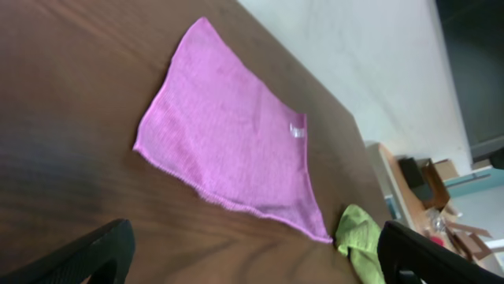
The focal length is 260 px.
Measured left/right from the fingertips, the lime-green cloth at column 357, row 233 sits 7 inches right.
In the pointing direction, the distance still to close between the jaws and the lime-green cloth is 10 inches.
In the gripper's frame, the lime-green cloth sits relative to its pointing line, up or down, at 11 inches down.
